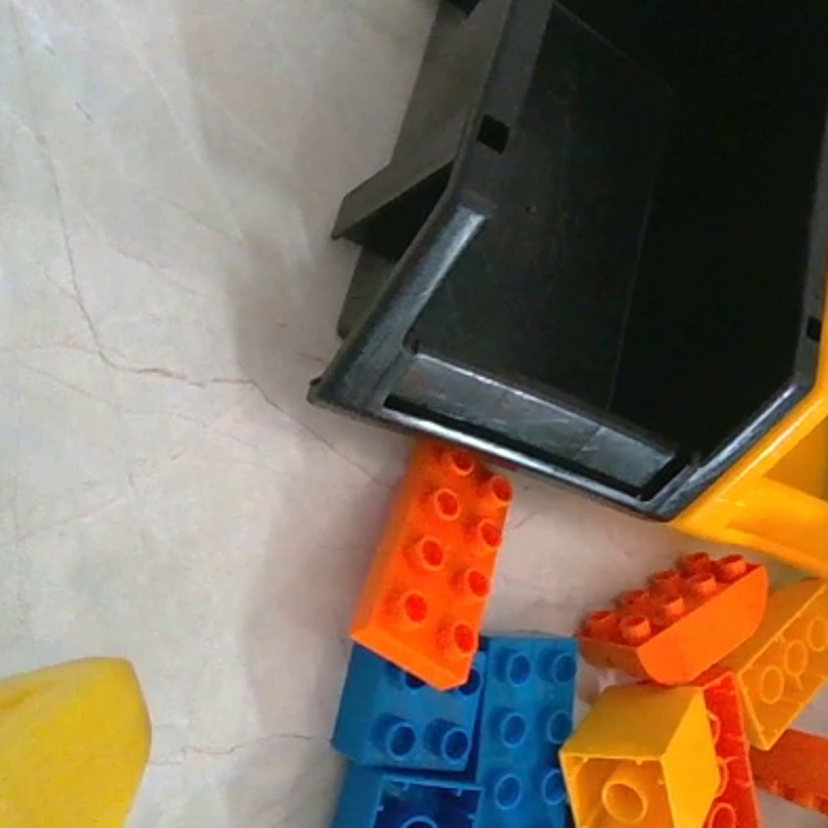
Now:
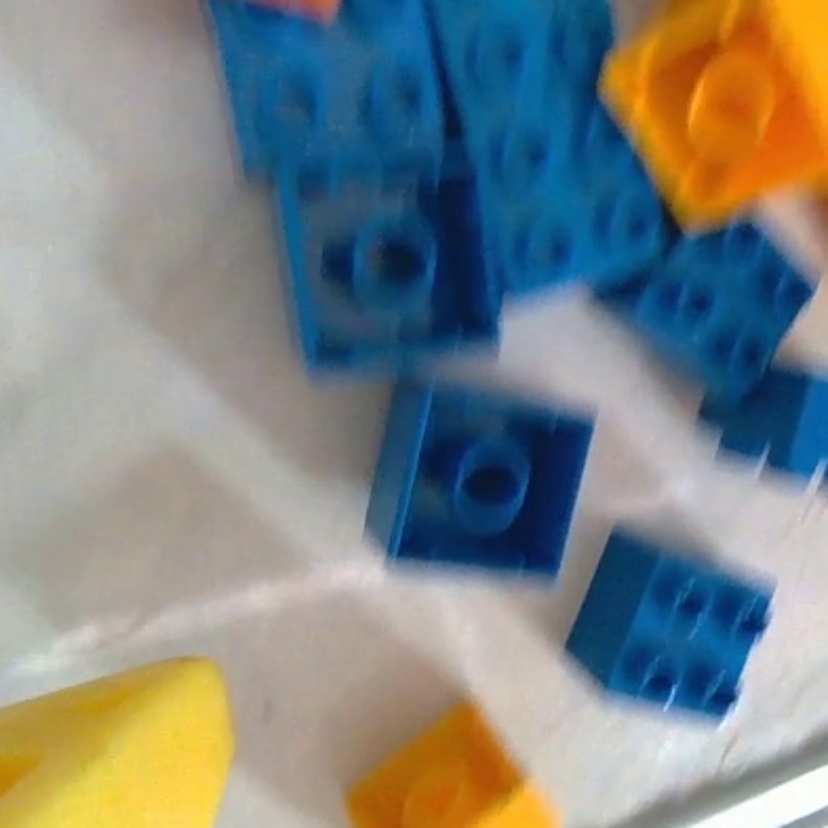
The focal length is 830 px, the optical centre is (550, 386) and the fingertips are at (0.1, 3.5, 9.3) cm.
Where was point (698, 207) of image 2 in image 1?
out of view
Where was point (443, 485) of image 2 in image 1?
out of view
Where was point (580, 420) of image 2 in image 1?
out of view
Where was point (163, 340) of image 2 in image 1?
out of view
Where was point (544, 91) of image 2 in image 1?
[528, 752]
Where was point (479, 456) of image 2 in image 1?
out of view
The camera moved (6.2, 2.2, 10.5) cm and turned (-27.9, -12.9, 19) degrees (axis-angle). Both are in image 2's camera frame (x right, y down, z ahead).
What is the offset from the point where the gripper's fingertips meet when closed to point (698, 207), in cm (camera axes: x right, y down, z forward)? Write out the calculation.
Match in image 1: out of view, so can't triangulate
Depth by eye ≈ 14.5 cm
Right of the camera = (x − centre x) × depth ÷ focal length = (698 − 550) × 14.5 ÷ 830 = 2.6 cm
Down from the camera = (y − centre y) × depth ÷ focal length = (207 − 386) × 14.5 ÷ 830 = -3.1 cm
From the fingertips = (right, down, depth) − fingertips = (2.6, -3.1, 14.5) − (0.1, 3.5, 9.3) = (2.5, -6.6, 5.2) cm
Between the fingers? no
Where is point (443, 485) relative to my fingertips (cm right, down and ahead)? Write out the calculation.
Match in image 1: out of view, so can't triangulate
Depth by eye ≈ 14.3 cm
Right of the camera = (x − centre x) × depth ÷ focal length = (443 − 550) × 14.3 ÷ 830 = -1.8 cm
Down from the camera = (y − centre y) × depth ÷ focal length = (485 − 386) × 14.3 ÷ 830 = 1.7 cm
From the fingertips = (right, down, depth) − fingertips = (-1.8, 1.7, 14.3) − (0.1, 3.5, 9.3) = (-1.9, -1.8, 5.0) cm
Between the fingers? no
